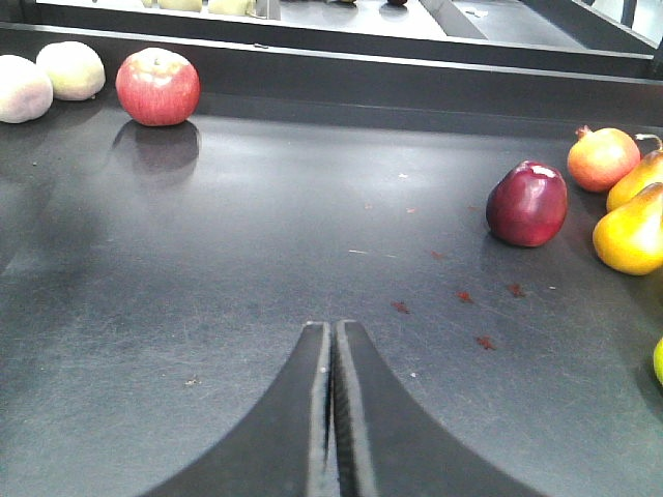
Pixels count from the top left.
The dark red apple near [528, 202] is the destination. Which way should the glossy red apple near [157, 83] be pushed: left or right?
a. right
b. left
a

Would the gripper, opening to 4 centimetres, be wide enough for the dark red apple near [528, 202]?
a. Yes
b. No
b

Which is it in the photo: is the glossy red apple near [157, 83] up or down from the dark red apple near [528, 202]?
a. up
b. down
a

